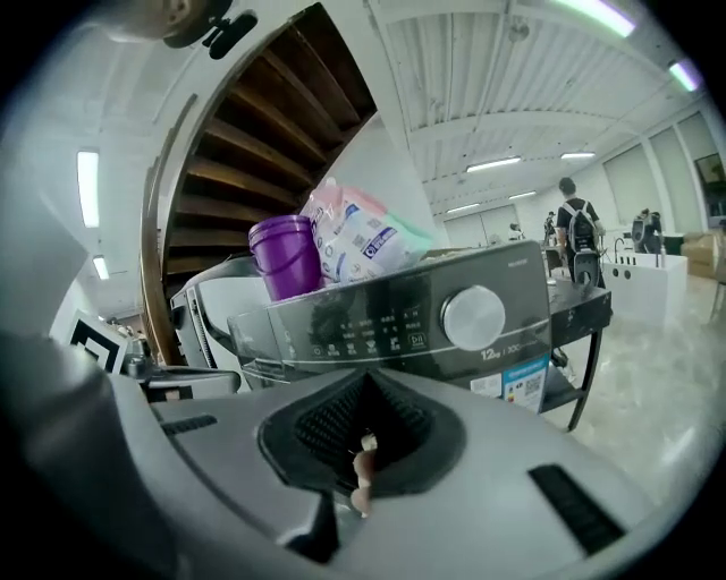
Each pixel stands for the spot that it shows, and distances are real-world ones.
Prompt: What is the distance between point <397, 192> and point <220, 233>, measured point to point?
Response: about 67.5 in

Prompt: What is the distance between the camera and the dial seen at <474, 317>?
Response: about 6.0 in

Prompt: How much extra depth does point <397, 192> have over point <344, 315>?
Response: about 53.7 in

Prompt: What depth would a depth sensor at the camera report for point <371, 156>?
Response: about 59.0 in

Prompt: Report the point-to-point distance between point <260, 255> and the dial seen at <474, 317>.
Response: about 15.6 in

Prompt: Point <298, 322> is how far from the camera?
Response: about 9.1 in

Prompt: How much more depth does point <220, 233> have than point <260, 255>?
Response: about 34.8 in

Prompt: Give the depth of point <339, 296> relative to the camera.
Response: about 8.2 in

